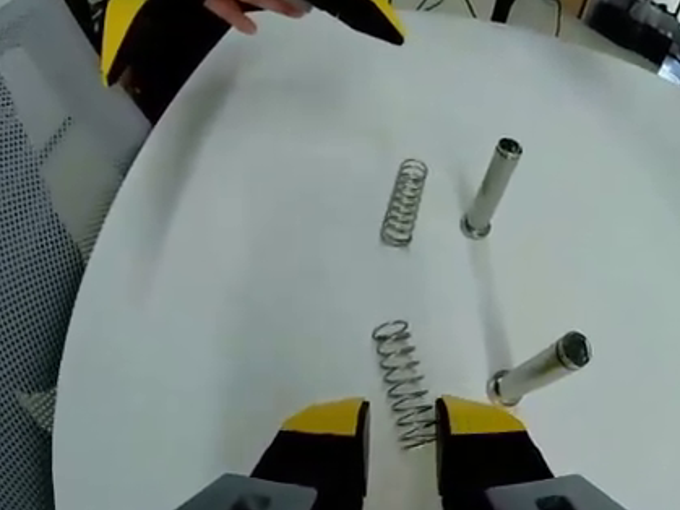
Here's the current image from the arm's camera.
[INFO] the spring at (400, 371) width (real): 0.6 inches
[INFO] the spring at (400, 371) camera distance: 5.3 inches
